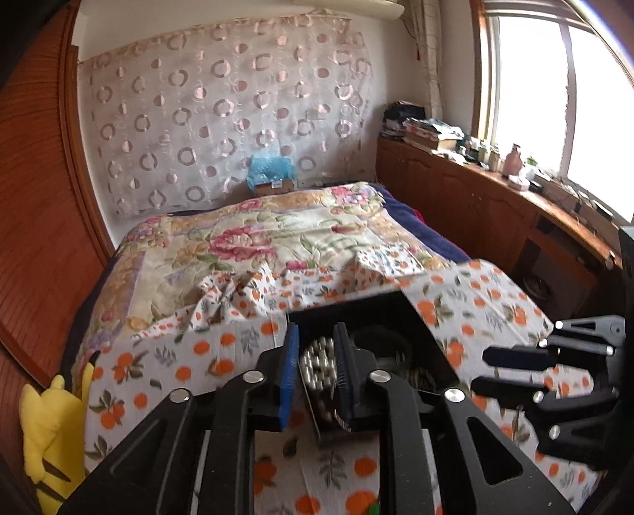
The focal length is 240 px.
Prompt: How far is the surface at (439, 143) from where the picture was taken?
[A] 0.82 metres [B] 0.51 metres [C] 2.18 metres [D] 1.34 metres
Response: D

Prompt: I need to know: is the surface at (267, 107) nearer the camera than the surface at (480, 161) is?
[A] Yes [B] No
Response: B

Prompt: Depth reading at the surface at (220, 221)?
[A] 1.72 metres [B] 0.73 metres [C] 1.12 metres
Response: C

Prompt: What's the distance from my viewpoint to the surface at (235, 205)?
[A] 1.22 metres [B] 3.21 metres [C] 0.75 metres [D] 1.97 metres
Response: A

